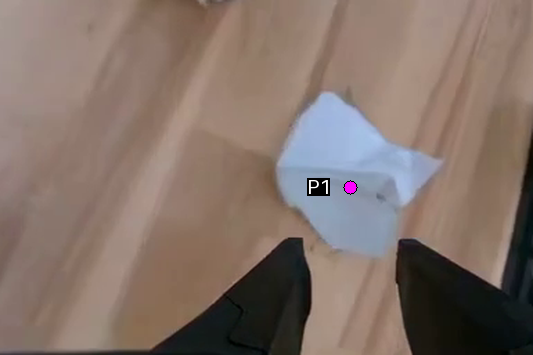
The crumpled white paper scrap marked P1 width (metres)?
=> 0.068 meters.
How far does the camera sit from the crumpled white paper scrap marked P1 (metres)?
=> 0.207 meters.
